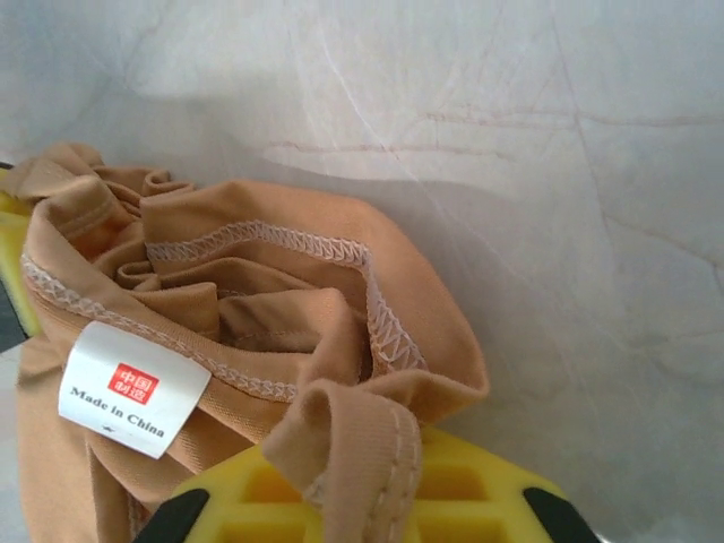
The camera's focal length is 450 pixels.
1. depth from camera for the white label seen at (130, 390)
The depth is 0.096 m.
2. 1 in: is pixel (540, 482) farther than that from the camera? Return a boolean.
True
